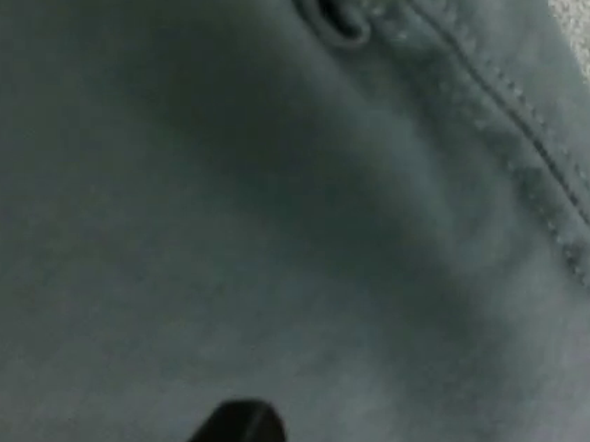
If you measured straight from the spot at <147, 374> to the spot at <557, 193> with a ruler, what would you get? 5.9cm
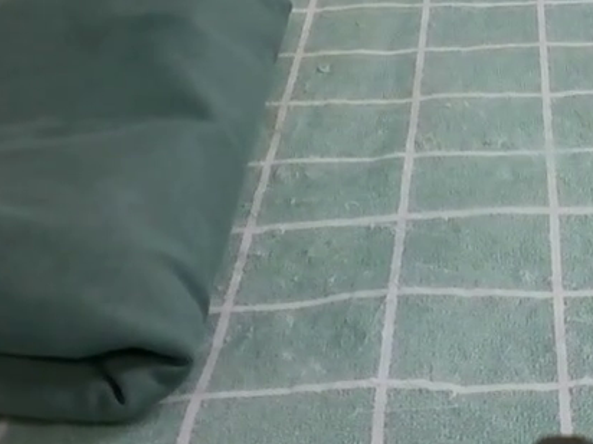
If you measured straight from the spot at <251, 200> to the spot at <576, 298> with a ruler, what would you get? 12.2cm
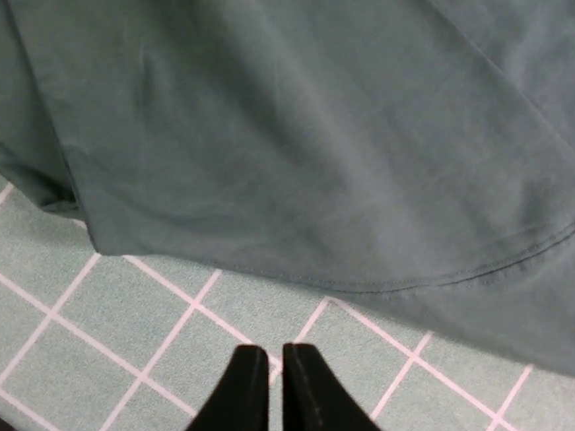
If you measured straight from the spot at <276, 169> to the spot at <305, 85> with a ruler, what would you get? 4.2cm
